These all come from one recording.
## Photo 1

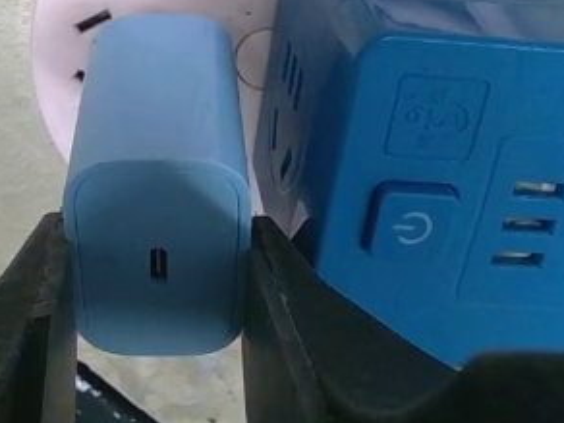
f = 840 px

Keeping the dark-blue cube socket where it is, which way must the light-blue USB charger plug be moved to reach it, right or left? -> right
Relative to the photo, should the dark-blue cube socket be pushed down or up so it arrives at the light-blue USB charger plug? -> down
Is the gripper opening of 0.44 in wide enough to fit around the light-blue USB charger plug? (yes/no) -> no
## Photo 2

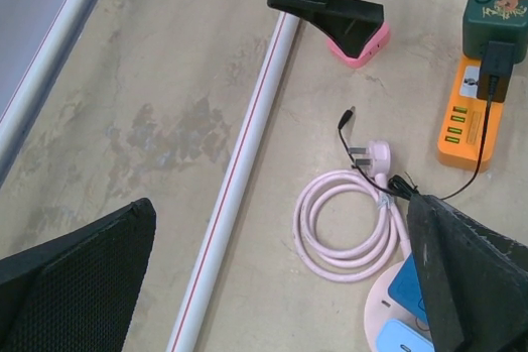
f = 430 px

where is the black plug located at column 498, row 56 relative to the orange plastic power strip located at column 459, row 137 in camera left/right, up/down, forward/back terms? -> 0.9 in right, 2.7 in up, 1.2 in back
